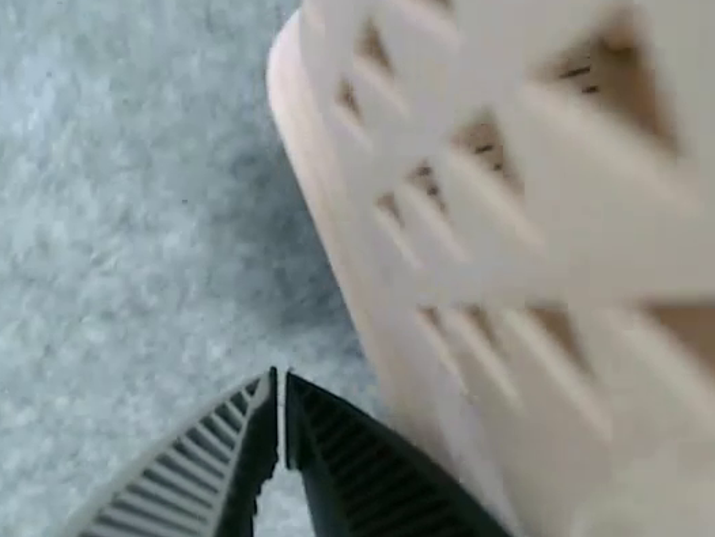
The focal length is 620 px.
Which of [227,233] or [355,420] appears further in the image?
[227,233]

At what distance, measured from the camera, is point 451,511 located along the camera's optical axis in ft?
0.281

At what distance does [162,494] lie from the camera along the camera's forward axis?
8.6 cm

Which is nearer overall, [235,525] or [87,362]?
[235,525]

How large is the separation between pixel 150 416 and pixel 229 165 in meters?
0.067

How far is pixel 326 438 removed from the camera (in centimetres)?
10.1

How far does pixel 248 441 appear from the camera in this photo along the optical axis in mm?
99

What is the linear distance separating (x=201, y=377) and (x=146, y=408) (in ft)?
0.056

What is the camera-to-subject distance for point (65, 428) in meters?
0.157

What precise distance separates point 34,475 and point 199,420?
0.089 meters

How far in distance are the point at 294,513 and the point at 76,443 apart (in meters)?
0.059

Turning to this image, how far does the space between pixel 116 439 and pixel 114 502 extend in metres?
0.080

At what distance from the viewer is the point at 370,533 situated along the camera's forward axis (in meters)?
0.082

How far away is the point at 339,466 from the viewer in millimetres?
94

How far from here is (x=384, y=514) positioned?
86 mm

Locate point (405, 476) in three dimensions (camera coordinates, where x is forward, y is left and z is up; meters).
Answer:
(0.092, -0.007, -0.031)

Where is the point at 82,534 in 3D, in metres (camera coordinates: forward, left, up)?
(0.078, 0.035, -0.034)

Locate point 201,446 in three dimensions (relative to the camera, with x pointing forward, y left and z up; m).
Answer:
(0.096, 0.024, -0.028)

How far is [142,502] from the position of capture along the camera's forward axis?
84mm

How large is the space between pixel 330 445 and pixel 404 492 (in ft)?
0.052

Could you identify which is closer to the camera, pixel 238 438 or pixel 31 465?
pixel 238 438
